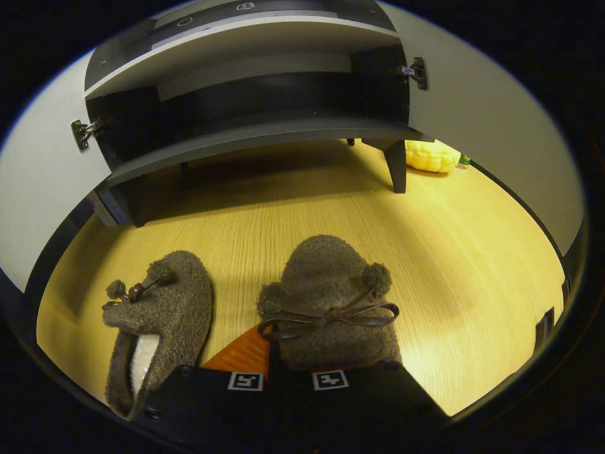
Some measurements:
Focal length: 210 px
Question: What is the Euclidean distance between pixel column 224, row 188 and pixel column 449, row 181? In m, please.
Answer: That's roughly 0.498 meters.

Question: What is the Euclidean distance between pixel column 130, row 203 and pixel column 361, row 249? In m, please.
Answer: That's roughly 0.407 meters.

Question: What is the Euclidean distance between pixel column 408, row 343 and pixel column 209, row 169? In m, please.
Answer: That's roughly 0.551 meters.

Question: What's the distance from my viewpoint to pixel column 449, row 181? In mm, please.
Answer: Its depth is about 361 millimeters.

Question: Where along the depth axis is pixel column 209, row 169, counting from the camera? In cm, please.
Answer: 46.0 centimeters, roughly.

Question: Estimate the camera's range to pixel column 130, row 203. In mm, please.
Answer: It's about 277 millimeters away.

